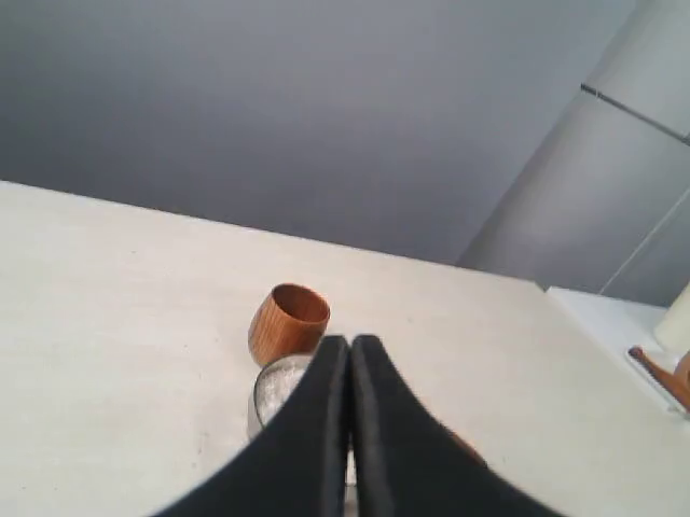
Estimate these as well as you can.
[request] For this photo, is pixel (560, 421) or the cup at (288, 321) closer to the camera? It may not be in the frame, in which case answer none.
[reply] The cup at (288, 321)
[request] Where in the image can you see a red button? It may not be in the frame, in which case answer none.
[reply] none
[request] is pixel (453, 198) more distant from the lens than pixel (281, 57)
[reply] Yes
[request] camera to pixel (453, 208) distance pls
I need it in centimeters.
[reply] Around 131.4 centimeters
